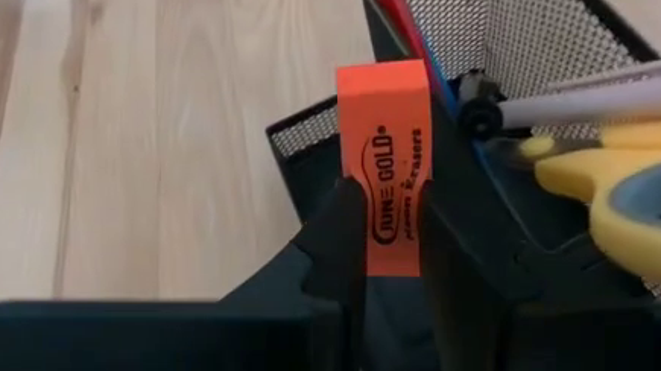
How wide do my fingers need to spread to hold the orange eraser at [383, 88] (cm)? Answer in JSON. Answer: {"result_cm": 1.8}
What's the overall length of the orange eraser at [383, 88] (cm)? Answer in JSON. Answer: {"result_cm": 4.8}
